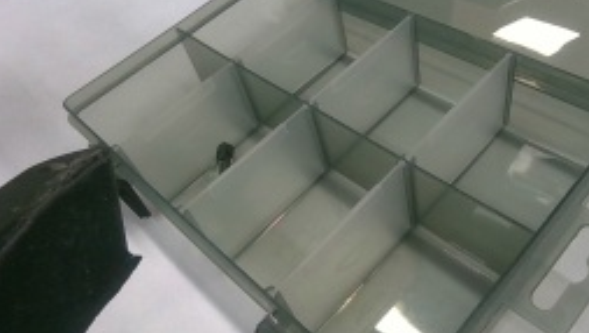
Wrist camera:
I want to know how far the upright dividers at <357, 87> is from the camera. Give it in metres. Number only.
0.211
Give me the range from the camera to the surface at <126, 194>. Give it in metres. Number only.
0.218
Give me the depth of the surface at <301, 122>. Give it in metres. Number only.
0.197
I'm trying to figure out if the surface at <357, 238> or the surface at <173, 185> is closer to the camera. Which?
surface at <357, 238>
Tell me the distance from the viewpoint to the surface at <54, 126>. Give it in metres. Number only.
0.297
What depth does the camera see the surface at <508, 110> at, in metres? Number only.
0.209
